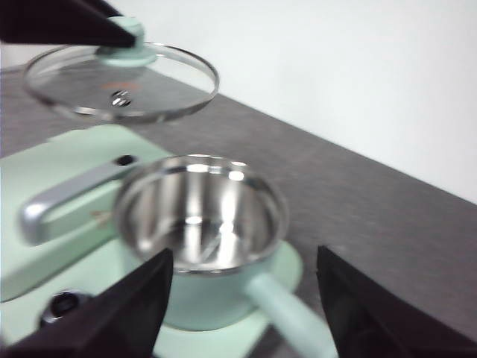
Operator: Can you tell how far the steamer near column 200, row 232 is from the camera in inches?
Robot: 15
Operator: How far should the hand move laterally to line up with the steamer near column 200, row 232 in inches? Count right as positive.
Robot: -2
